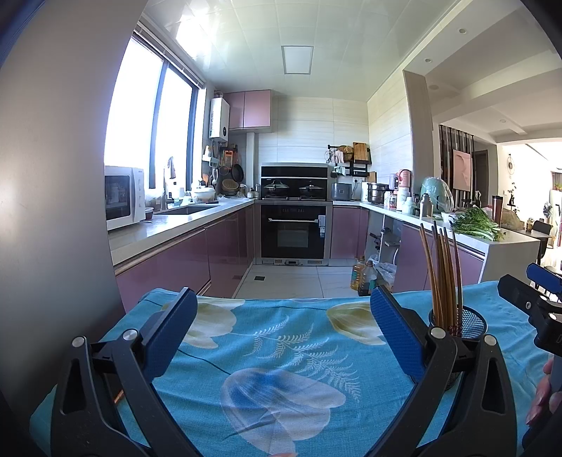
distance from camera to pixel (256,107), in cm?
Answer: The camera is 252.0 centimeters from pixel (256,107).
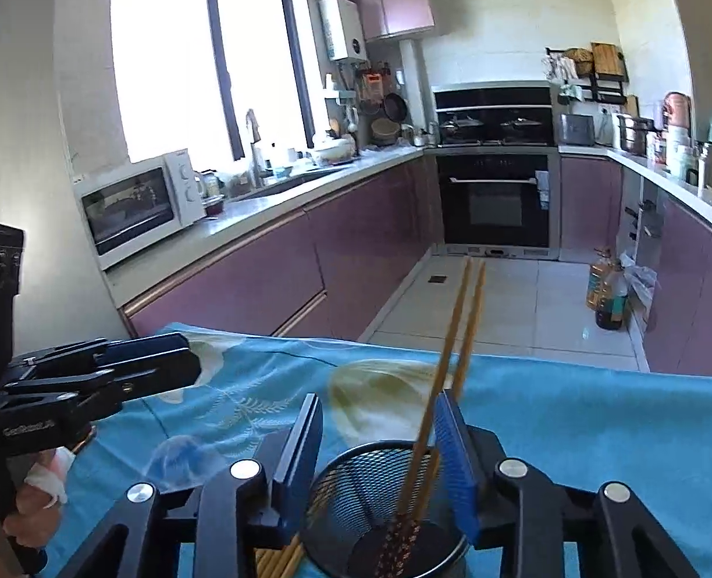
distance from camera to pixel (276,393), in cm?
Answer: The camera is 37.6 centimeters from pixel (276,393).
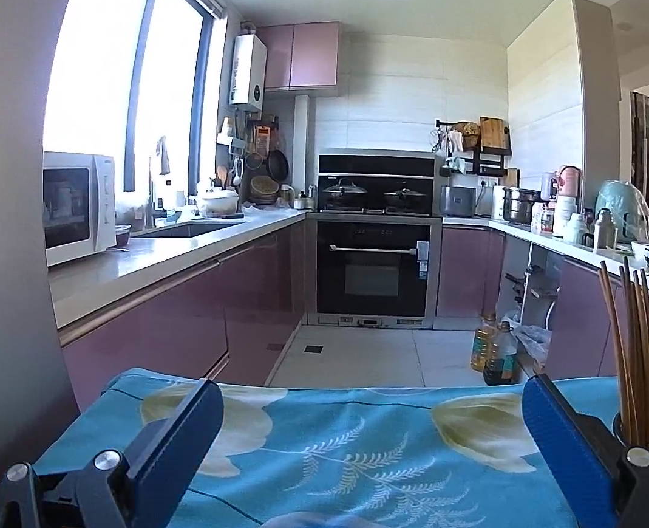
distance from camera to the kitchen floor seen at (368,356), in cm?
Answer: The camera is 213.9 centimeters from the kitchen floor seen at (368,356).
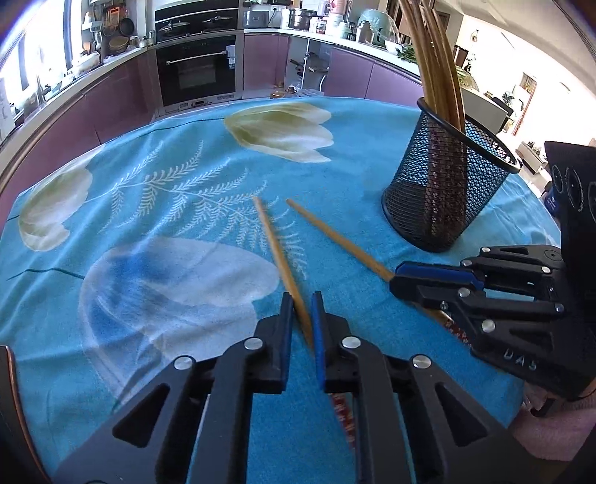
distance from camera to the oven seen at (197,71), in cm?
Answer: The camera is 154.3 centimeters from the oven seen at (197,71).
